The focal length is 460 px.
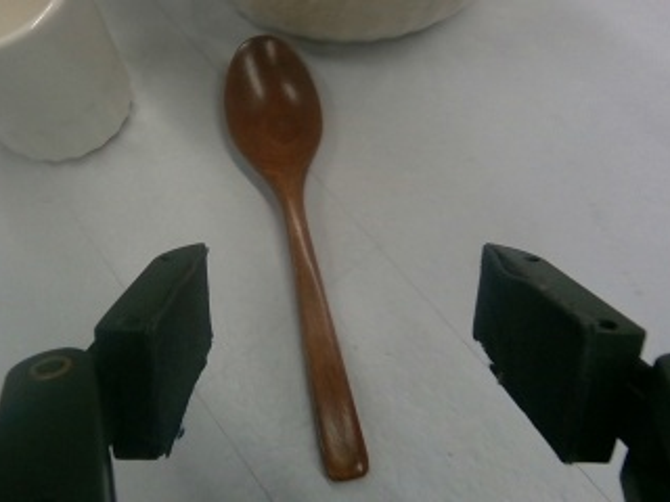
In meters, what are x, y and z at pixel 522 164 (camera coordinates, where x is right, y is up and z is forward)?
(0.083, 0.039, 0.208)

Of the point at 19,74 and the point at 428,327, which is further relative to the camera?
the point at 428,327

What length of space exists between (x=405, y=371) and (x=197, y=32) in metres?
0.184

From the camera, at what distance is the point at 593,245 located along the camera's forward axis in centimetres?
19.9

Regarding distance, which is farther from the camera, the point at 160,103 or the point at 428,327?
the point at 160,103

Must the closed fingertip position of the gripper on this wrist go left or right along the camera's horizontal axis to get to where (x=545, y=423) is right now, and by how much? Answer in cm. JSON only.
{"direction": "right", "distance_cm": 3.6}

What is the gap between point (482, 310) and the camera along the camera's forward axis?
10.3 cm

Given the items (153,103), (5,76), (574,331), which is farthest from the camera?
(153,103)

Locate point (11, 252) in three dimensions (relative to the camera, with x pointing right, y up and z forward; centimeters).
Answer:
(-13.2, 0.0, 17.6)

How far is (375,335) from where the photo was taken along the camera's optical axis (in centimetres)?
17.9

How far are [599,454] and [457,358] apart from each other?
0.338 feet

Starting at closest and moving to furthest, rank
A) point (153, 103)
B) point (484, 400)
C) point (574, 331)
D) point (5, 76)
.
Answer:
point (574, 331) < point (5, 76) < point (484, 400) < point (153, 103)

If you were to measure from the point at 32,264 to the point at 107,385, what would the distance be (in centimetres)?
14.0

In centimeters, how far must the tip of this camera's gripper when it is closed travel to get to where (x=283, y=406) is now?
7.7

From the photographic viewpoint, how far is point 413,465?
0.165m

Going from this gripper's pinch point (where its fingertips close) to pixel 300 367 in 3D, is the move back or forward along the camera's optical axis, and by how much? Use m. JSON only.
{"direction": "forward", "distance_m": 0.059}

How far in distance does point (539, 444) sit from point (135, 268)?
0.168 m

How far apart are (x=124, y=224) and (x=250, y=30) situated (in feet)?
0.374

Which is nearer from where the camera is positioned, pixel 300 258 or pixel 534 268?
pixel 534 268

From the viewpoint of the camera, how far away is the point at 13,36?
12.9 cm

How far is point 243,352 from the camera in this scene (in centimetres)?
17.2

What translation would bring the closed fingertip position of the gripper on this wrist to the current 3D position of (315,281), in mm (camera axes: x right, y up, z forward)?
(-9, -6, 66)

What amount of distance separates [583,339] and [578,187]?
0.157 m

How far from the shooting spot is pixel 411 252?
0.625 ft

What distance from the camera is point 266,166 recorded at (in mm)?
188

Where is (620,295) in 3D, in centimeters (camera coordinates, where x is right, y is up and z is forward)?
(11.6, -1.8, 19.3)

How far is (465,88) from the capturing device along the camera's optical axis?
0.218 metres
